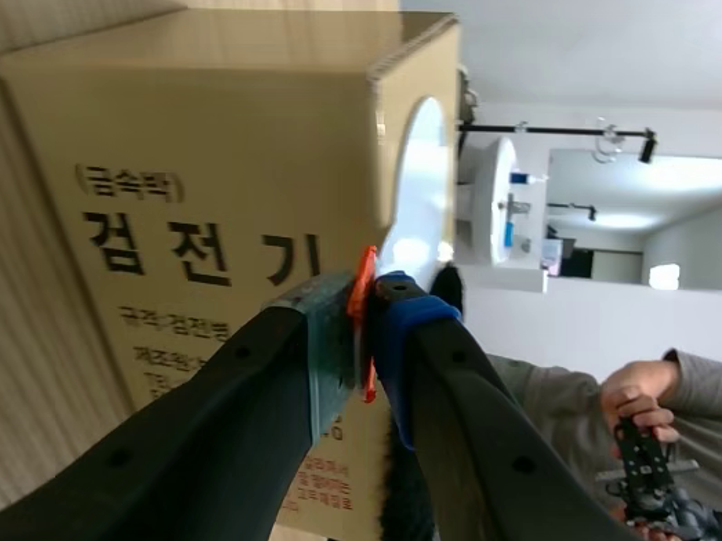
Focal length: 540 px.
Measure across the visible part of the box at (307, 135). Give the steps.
Real span ≈ 13.1 cm
Endpoints: (66, 234), (454, 75)
Apparent span = √((454 − 66)² + (234 − 75)²) = 419 px
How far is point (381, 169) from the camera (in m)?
0.124
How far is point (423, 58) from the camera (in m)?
0.148
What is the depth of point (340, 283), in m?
0.113
